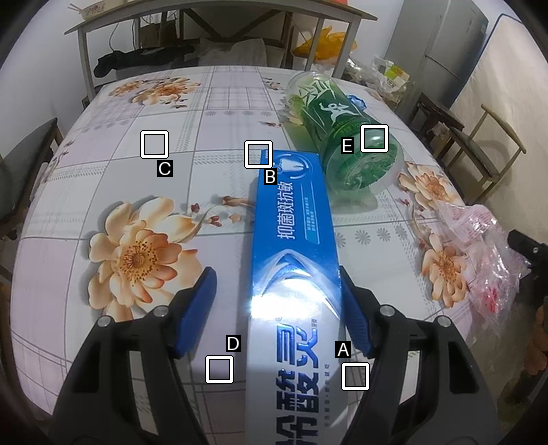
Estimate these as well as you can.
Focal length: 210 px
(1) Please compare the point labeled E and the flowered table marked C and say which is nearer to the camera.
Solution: The point labeled E
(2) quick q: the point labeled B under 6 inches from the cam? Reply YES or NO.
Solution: NO
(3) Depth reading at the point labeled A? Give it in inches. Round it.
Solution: 4 inches
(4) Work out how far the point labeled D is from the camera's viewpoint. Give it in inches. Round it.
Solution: 4 inches
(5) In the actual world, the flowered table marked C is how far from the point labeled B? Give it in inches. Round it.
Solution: 5 inches
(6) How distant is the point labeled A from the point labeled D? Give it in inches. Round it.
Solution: 3 inches
